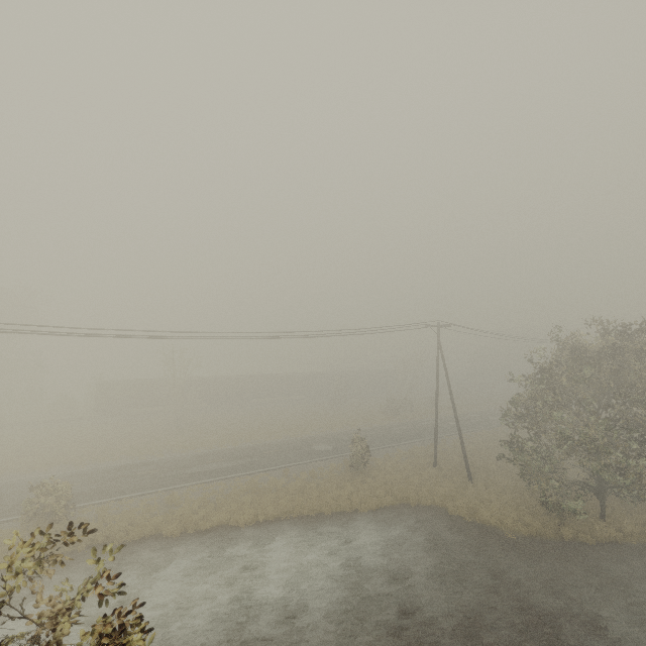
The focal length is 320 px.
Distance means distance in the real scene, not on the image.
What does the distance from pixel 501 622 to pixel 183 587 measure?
12893 mm

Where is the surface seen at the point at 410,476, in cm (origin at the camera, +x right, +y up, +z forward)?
(682, -1203, 2523)

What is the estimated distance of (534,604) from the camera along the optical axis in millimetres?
12953

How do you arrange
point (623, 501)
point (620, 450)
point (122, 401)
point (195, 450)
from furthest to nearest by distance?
point (122, 401)
point (195, 450)
point (623, 501)
point (620, 450)

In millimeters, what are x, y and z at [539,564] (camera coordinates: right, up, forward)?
(10254, -11449, 15297)

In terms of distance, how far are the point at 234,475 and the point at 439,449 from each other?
19.7 metres

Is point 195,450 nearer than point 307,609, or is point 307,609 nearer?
point 307,609

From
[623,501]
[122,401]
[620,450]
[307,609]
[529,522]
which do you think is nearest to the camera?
[307,609]

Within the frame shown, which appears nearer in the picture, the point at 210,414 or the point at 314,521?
the point at 314,521

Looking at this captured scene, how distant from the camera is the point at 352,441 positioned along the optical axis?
86.1 feet

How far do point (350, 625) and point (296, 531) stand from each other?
6683 millimetres

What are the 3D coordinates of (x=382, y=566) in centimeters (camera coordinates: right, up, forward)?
(278, -1149, 1523)

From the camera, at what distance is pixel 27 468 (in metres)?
26.8

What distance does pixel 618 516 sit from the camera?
1867 centimetres

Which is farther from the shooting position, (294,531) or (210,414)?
(210,414)

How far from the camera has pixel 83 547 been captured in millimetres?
16344

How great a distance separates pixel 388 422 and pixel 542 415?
2727 centimetres

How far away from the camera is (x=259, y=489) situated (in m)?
22.5

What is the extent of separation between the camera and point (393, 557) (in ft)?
52.1

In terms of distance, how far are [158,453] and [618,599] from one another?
32741 millimetres

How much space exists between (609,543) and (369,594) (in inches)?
530

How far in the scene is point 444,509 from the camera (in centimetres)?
2053
